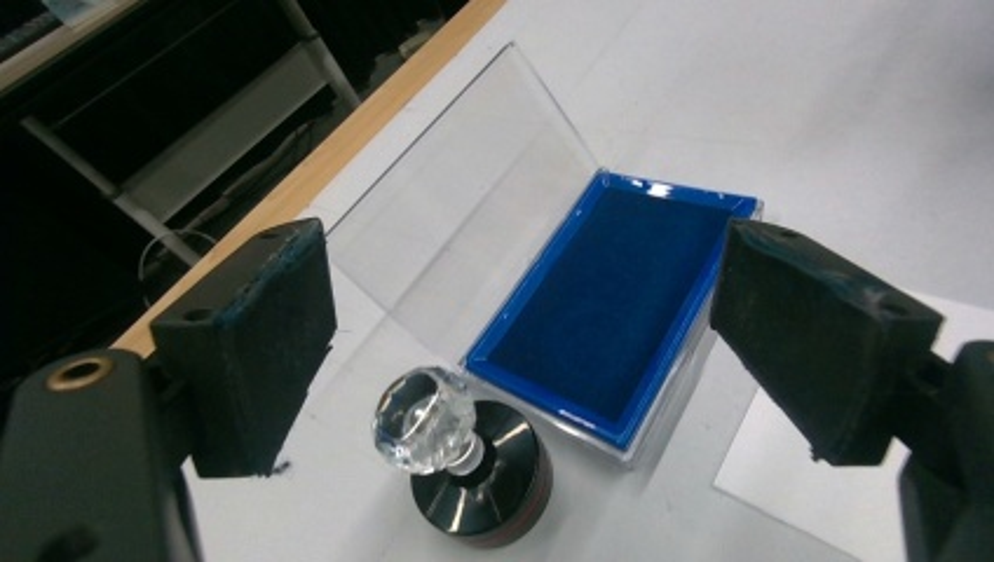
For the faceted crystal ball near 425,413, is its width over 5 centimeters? No
